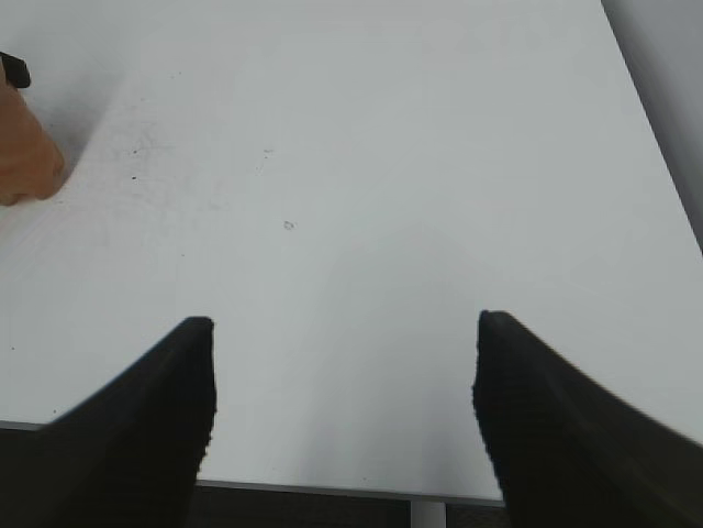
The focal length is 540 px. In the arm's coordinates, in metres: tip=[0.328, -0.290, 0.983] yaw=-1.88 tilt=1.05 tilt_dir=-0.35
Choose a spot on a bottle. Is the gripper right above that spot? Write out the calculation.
Bottle: at (24, 154)
Where the gripper would land: (317, 521)
Error right in the picture: about -0.212 m
Error up in the picture: about 0.230 m
Picture right, in the arm's axes = (cos(yaw), sin(yaw)) = (cos(-1.88), sin(-1.88)) = (-0.304, -0.953)
Picture up, in the arm's axes = (-sin(yaw), cos(yaw)) = (0.953, -0.304)
Move = error right * picture right + error up * picture up = -0.212 * (-0.304, -0.953) + 0.230 * (0.953, -0.304) = (0.284, 0.132) m
New position = tip + move = (0.328, -0.290) + (0.284, 0.132) = (0.612, -0.158) m
Distance to move = sqrt(0.284^2 + 0.132^2) = 0.313 m
Lined up (within 0.02 m)? 0.313 >= 0.02, so no
